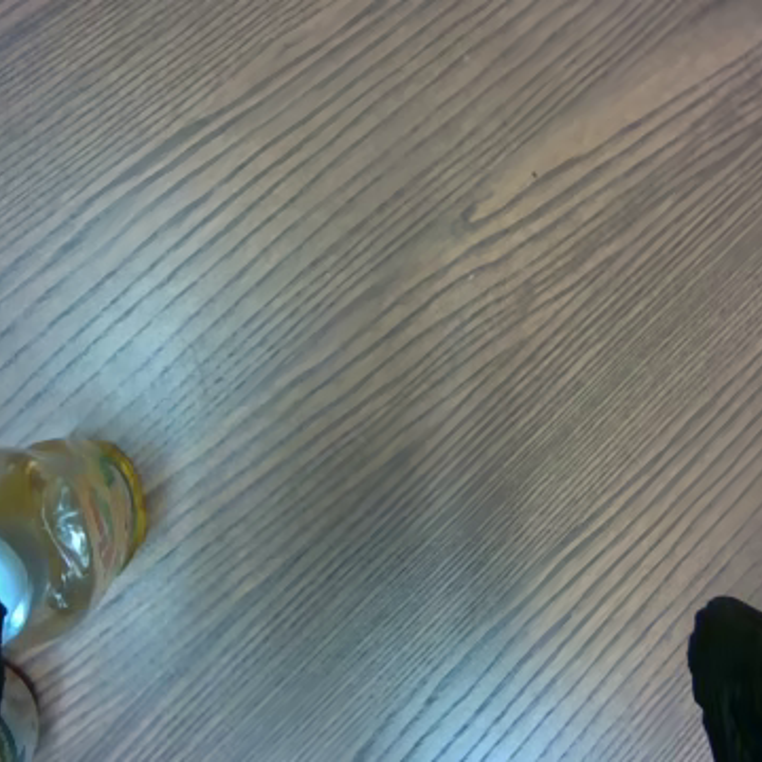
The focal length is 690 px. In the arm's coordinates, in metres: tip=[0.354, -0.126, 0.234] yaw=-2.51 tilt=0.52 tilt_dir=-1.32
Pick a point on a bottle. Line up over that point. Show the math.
Bottle: at (34, 532)
Going straight down, the gripper lands at: (262, 476)
Offset right in the picture ≈ -0.068 m
Offset up in the picture ≈ -0.003 m
Picture right, in the arm's axes = (cos(yaw), sin(yaw)) = (cos(-2.51), sin(-2.51)) = (-0.807, -0.590)
Picture up, in the arm's axes = (-sin(yaw), cos(yaw)) = (0.590, -0.807)
Move = offset right · picture right + offset up · picture up = -0.068 · (-0.807, -0.590) + (-0.003) · (0.590, -0.807) = (0.053, 0.043) m
Goal = tip + move = (0.354, -0.126) + (0.053, 0.043) = (0.407, -0.083) m
Length of the move = √(0.053² + 0.043²) = 0.068 m
Lined up before moving (within 0.02 m)? 0.068 ≥ 0.02, so no
